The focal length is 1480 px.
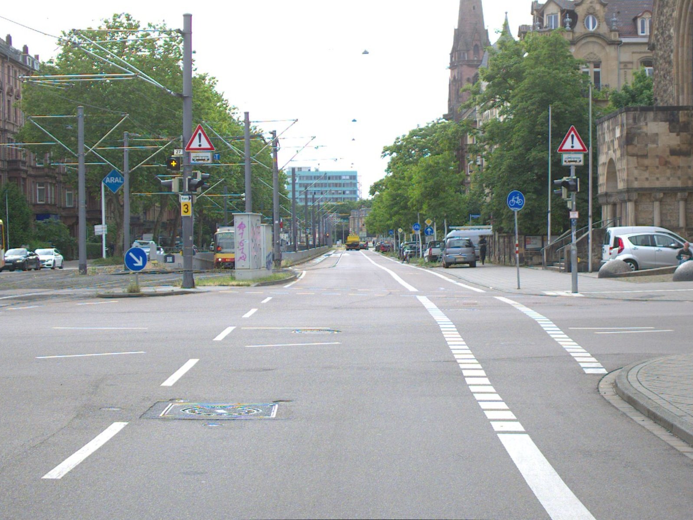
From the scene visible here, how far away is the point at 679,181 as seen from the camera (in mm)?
62318

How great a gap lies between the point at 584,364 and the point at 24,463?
9099mm

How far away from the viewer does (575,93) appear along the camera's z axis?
255 ft

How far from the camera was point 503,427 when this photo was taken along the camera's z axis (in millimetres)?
12510

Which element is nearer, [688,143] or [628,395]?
[628,395]

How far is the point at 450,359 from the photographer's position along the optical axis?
60.9 ft

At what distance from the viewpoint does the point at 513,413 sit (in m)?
13.5

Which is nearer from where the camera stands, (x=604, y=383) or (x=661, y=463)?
(x=661, y=463)

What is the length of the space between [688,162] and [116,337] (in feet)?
146

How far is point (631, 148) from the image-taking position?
210 ft

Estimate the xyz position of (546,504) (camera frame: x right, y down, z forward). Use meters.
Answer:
(1.22, 1.48, 9.04)

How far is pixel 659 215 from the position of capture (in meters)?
62.7

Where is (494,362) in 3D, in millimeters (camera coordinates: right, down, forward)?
(1796, 1241, 17978)

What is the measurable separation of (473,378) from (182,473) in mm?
6857

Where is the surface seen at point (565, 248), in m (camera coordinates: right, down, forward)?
(10.20, -0.55, 68.89)

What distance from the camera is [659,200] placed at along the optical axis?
6270 cm

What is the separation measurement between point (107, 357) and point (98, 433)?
268 inches

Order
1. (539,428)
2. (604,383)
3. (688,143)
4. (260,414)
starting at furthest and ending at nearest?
1. (688,143)
2. (604,383)
3. (260,414)
4. (539,428)

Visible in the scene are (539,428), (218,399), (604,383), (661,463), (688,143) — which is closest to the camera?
(661,463)

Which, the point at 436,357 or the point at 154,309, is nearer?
the point at 436,357

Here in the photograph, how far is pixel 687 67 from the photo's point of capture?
69.3 m

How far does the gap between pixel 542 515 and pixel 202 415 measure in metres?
5.31

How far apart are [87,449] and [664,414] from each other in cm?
514
